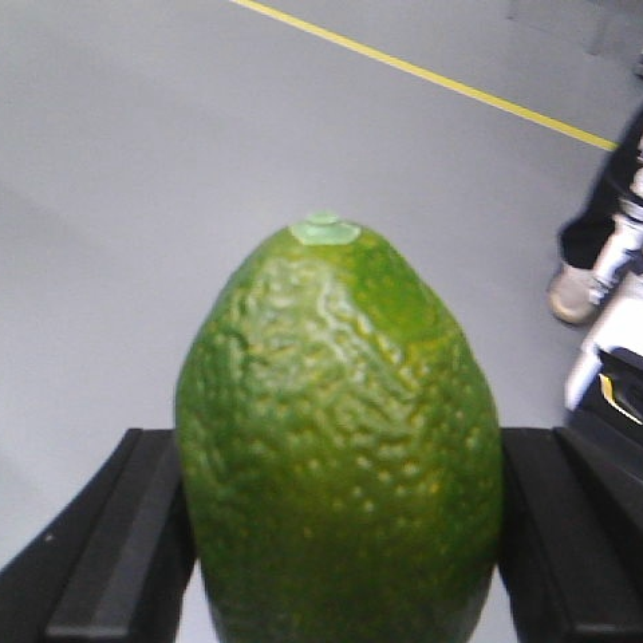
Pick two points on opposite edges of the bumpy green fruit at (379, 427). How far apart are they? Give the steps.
Actual size ≈ 5.2 cm
Edge pixels: (177, 427), (498, 427)
Size in pixels = 498 − 177 = 321 px
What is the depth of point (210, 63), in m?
2.379
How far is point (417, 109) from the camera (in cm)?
223.2
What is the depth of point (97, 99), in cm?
215.7
